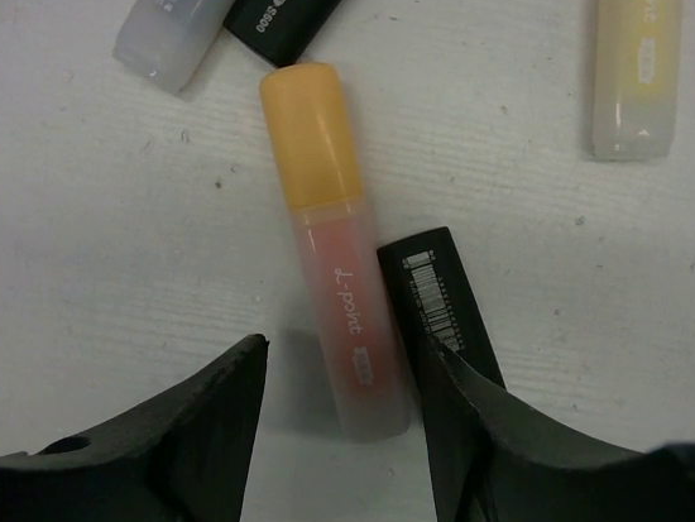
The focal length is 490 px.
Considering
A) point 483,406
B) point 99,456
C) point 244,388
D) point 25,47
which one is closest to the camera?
point 99,456

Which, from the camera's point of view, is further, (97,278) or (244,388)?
(97,278)

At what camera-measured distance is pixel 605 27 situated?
14.2 centimetres

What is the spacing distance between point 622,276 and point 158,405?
5.62 inches

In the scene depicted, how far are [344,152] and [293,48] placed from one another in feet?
0.118

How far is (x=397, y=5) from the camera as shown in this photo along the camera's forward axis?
0.154 meters

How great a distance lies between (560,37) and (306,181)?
0.092m

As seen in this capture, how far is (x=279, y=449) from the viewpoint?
17.1 centimetres

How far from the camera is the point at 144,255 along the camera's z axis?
168 millimetres

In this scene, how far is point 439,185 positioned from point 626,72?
0.207 feet

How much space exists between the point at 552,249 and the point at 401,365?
0.062 meters

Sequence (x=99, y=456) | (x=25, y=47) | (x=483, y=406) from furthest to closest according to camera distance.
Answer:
(x=25, y=47)
(x=483, y=406)
(x=99, y=456)

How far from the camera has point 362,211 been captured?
148 mm

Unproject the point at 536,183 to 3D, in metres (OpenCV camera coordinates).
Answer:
(0.061, -0.025, 0.156)

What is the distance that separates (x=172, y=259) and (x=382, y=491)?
0.107 meters

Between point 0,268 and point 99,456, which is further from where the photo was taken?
point 0,268

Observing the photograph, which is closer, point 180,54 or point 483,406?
point 483,406

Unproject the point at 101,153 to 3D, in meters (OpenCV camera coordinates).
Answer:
(-0.080, -0.035, 0.165)

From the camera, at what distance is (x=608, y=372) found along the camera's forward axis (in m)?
0.160

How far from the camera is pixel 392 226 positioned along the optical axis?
0.527ft

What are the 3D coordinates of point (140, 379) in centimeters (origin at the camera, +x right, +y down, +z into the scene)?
(-7.1, 4.1, 17.2)

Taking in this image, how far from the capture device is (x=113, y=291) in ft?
0.556

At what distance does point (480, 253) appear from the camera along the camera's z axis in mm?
160
